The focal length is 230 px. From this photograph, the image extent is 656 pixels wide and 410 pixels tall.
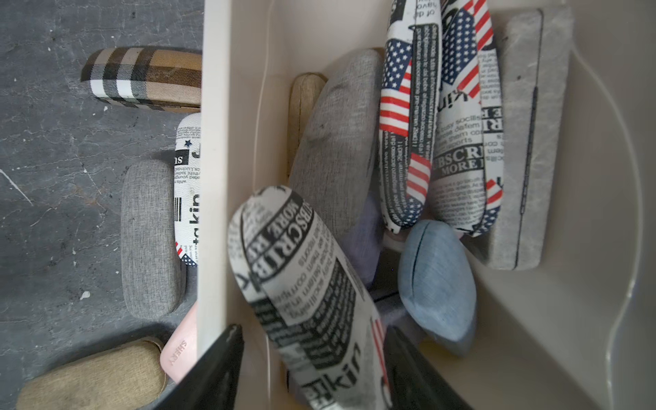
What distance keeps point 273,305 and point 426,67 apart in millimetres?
157

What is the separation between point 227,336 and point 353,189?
9.9 cm

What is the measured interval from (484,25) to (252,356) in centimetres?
22.4

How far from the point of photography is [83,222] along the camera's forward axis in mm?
282

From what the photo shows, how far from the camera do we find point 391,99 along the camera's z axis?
14.9 centimetres

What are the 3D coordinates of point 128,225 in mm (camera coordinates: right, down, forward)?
(-198, 20, 243)

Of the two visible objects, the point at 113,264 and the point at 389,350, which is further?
the point at 113,264

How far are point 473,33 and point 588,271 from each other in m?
0.155

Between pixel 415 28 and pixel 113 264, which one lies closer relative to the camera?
pixel 415 28

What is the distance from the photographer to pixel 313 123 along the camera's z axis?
0.578 ft

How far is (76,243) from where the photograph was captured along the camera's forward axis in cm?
28.1

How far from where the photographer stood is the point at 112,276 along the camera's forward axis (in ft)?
0.904

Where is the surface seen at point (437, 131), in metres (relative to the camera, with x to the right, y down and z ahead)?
(0.085, -0.048, 0.160)

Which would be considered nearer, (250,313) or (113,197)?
(250,313)

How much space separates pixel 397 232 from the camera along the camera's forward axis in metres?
0.164

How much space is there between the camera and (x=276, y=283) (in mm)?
73

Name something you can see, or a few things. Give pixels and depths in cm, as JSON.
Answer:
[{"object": "newsprint case", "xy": [304, 284], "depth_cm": 7.7}, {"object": "blue case", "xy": [436, 284], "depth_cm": 14.5}]

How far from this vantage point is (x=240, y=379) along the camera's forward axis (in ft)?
0.333
